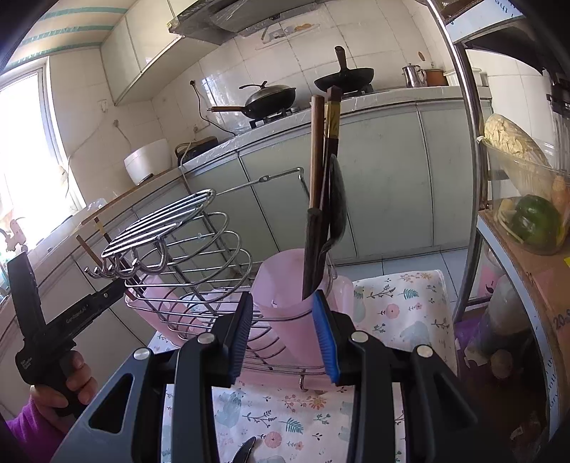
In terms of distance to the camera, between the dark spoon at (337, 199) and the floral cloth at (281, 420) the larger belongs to the floral cloth.
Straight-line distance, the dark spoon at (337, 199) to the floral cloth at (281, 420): 0.249 m.
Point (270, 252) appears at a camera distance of 1.202 m.
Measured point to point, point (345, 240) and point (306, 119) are 0.578 m apart.
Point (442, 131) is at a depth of 0.599 m.
